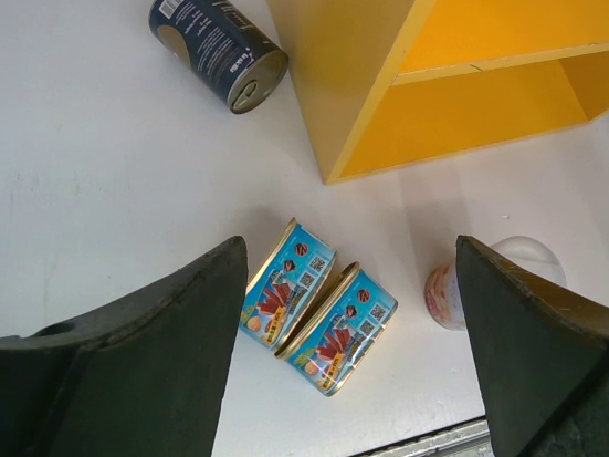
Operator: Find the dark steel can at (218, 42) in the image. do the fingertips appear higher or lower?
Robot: lower
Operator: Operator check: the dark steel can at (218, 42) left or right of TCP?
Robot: left
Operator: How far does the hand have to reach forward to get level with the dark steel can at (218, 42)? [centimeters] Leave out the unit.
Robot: 25.5
